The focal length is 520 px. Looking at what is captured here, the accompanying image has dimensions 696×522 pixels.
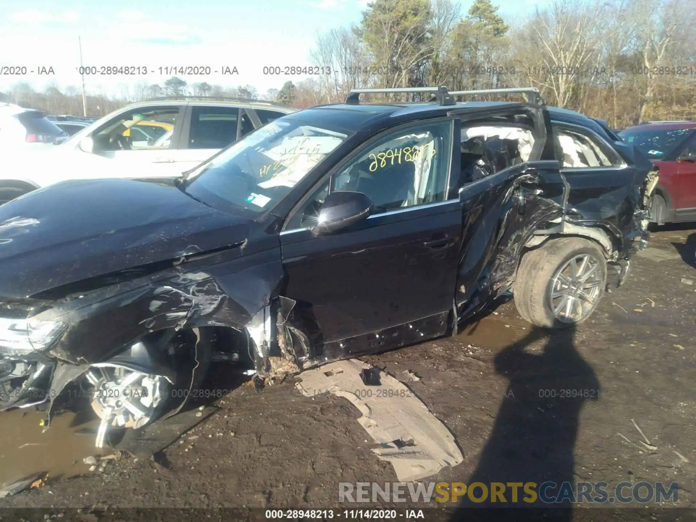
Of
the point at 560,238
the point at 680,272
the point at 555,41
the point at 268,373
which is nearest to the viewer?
the point at 268,373

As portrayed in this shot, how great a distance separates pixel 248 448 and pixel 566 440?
6.43 feet

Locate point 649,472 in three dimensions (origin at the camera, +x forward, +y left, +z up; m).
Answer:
(2.97, -1.73, -1.21)

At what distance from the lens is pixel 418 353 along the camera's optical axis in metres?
4.25

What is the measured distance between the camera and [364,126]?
343cm

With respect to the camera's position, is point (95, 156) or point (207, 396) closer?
point (207, 396)

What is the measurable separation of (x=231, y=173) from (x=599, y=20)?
2688 cm

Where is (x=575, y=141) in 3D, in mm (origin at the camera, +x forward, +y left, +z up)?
(4832, -2123, 1118)

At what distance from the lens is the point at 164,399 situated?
298 cm

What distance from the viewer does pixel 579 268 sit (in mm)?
4676

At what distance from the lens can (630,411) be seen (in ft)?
11.7

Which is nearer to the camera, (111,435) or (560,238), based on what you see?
(111,435)

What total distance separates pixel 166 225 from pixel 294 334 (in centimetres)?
97

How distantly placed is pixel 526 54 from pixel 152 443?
28.4m

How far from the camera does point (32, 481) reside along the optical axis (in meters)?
2.70

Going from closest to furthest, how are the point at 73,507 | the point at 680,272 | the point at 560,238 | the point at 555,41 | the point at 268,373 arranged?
1. the point at 73,507
2. the point at 268,373
3. the point at 560,238
4. the point at 680,272
5. the point at 555,41

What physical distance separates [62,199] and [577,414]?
12.1ft

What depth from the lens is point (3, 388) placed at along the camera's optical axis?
264 cm

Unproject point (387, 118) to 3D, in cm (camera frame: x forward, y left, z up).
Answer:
(350, -27, 96)

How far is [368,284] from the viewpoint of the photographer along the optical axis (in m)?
3.32

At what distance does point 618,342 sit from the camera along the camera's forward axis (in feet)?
15.1

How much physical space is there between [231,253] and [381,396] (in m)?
1.50

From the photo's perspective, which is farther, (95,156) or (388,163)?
(95,156)
